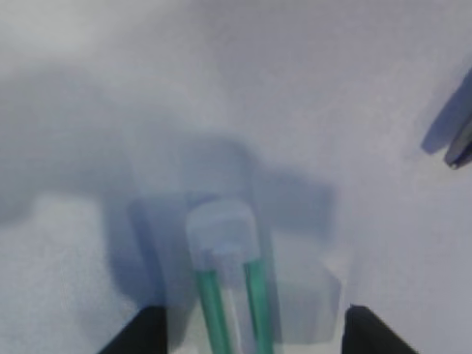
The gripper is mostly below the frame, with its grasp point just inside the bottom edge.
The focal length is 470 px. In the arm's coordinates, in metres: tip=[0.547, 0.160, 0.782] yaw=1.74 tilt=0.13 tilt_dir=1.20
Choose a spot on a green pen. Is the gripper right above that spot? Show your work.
Green pen: pixel (222, 236)
Spot straight below the gripper: (255, 341)
Error right in the image: about -0.009 m
Error up in the image: about 0.033 m
Image right, in the arm's axes = (cos(yaw), sin(yaw)) = (cos(1.74), sin(1.74)) = (-0.168, 0.986)
Image up, in the arm's axes = (-sin(yaw), cos(yaw)) = (-0.986, -0.168)
Move = error right * image right + error up * image up = -0.009 * (-0.168, 0.986) + 0.033 * (-0.986, -0.168) = (-0.031, -0.014) m
New position = tip + move = (0.547, 0.160) + (-0.031, -0.014) = (0.516, 0.146) m
Length of the move = sqrt((-0.031)^2 + (-0.014)^2) = 0.034 m
Lined up (within 0.02 m)? 0.034 >= 0.02, so no
